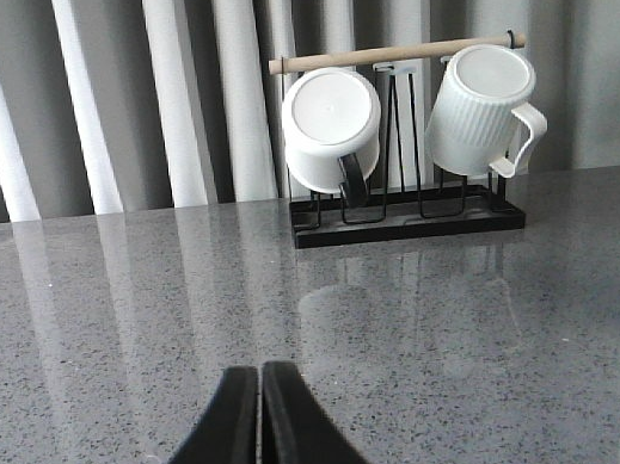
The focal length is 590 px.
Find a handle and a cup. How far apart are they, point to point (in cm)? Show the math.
Handle: pixel (353, 187), depth ~ 51.2 cm
Cup: pixel (480, 107), depth ~ 50.4 cm
Offset across the image ~ 12.6 cm
Depth offset = 51.2 - 50.4 = 0.8 cm
Distance = sqrt(offset across the image**2 + depth offset**2) = sqrt(12.6**2 + 0.8**2) = 12.6 cm
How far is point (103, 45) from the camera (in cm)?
70.7
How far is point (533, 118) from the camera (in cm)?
49.6
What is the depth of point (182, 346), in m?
0.406
